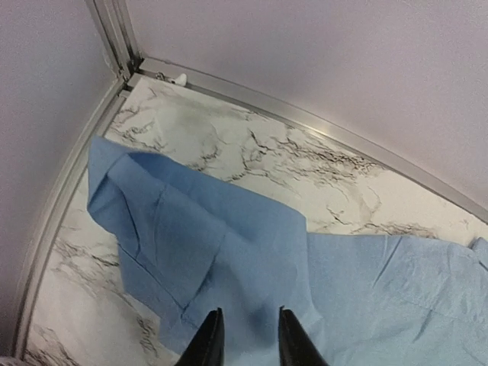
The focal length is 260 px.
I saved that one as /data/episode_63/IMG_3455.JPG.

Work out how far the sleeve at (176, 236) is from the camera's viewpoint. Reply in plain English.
About 0.182 m from the camera.
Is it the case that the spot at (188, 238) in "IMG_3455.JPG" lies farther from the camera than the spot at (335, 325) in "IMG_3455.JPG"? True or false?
false
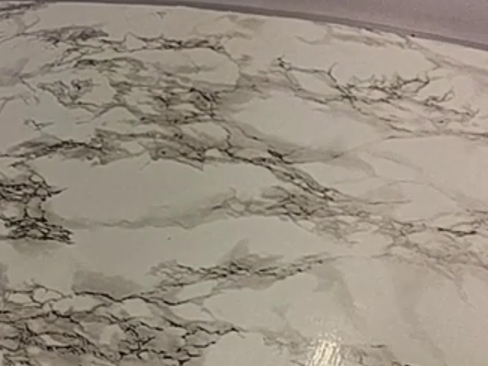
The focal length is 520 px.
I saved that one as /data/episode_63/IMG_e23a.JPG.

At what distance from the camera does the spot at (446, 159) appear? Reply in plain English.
0.402 m.
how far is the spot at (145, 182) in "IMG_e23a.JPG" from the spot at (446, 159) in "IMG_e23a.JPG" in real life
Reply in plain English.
That's roughly 0.248 m.
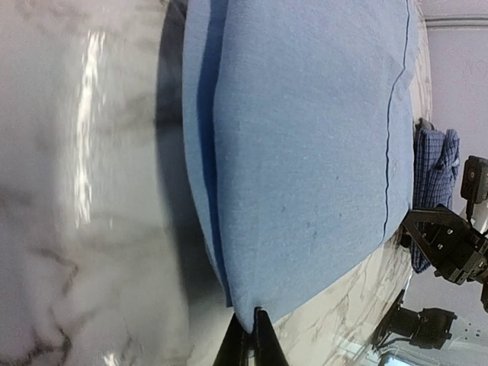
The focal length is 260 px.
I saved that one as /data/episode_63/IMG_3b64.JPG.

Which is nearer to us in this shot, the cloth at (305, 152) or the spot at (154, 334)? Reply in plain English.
Closer: the spot at (154, 334)
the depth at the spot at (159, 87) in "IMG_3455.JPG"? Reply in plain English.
The depth is 0.272 m.
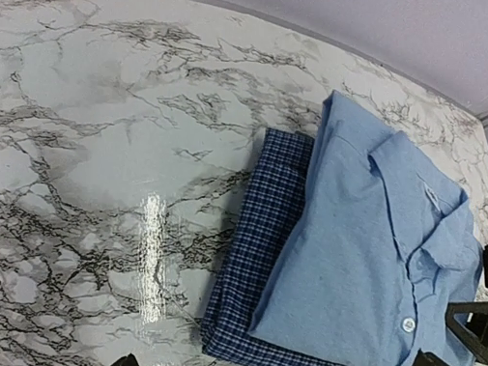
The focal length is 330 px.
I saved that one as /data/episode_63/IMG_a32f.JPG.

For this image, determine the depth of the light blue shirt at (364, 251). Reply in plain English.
I'd estimate 0.243 m.
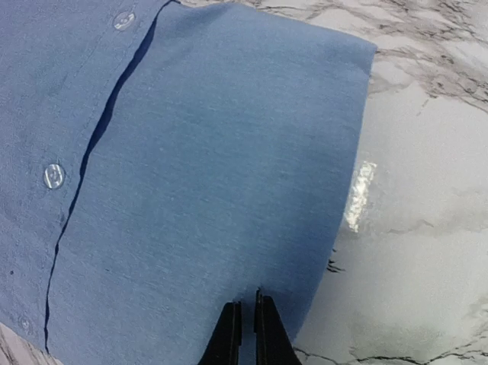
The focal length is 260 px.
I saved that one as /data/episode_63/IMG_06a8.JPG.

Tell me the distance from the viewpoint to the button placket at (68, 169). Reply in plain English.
Close to 0.127 m.
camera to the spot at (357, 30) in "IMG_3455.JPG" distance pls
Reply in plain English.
Somewhere near 0.171 m.
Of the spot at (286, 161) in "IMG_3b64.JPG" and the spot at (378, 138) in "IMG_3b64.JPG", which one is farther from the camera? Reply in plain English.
That would be the spot at (378, 138) in "IMG_3b64.JPG".
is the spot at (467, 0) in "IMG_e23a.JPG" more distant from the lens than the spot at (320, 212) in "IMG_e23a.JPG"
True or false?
true
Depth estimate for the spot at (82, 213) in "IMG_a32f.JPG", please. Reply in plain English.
Its depth is about 0.244 m.
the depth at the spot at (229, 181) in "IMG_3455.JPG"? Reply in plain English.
0.252 m from the camera.
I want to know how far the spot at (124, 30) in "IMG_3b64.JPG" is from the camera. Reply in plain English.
Around 0.062 m.
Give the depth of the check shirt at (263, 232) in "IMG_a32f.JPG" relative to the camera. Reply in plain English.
Roughly 0.263 m.
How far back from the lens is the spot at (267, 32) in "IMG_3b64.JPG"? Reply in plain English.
Maybe 0.087 m.
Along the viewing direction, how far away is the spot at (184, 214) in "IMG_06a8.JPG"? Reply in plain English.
The camera is 0.113 m from the spot at (184, 214) in "IMG_06a8.JPG".
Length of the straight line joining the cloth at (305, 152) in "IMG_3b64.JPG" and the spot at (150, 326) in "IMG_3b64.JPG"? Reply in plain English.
0.099 m or so.
